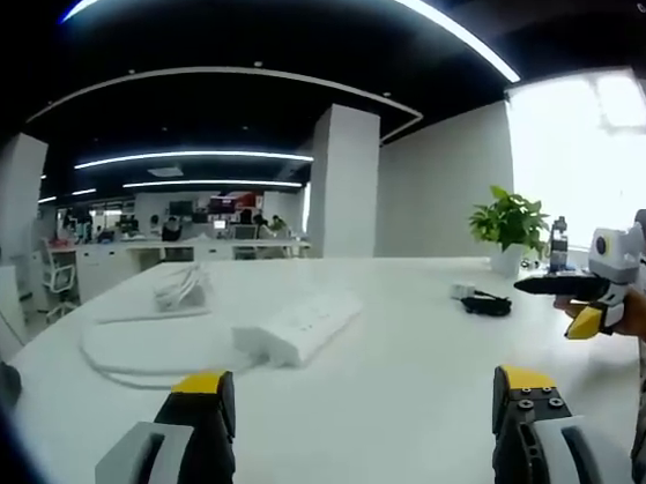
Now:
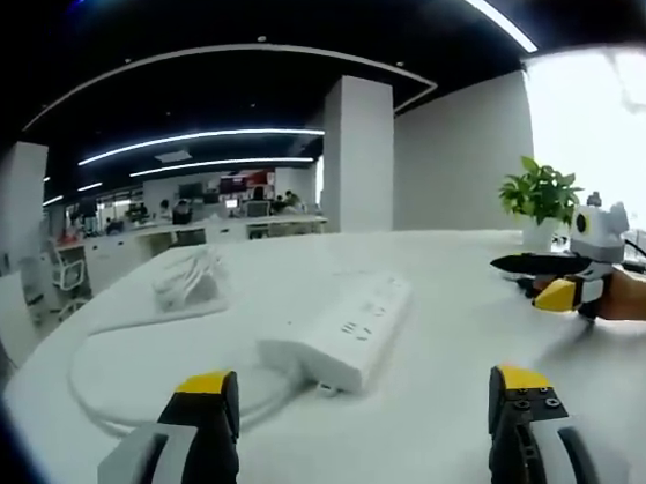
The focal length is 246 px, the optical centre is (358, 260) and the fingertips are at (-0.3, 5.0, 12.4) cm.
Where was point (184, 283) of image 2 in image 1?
[179, 290]
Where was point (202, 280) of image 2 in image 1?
[194, 289]
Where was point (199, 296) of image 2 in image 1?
[189, 301]
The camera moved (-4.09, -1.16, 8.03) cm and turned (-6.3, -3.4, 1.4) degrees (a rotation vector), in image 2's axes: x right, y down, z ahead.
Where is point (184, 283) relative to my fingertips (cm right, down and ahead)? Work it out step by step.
In image 1: (179, 290)
Lens distortion: too large to triangulate
Estimated depth: about 26.0 cm
Right of the camera: about -22.6 cm
Down from the camera: about 3.0 cm
Offset = (right, down, depth) - fingertips = (-22.6, 3.0, 26.0) - (-0.3, 5.0, 12.4) = (-22.3, -2.0, 13.6) cm
Would the fingertips close on that exact spot? no
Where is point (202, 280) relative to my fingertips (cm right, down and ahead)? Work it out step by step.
In image 1: (194, 289)
Lens distortion: too large to triangulate
Estimated depth: about 28.1 cm
Right of the camera: about -20.8 cm
Down from the camera: about 2.7 cm
Offset = (right, down, depth) - fingertips = (-20.8, 2.7, 28.1) - (-0.3, 5.0, 12.4) = (-20.5, -2.3, 15.7) cm
Would the fingertips close on that exact spot? no
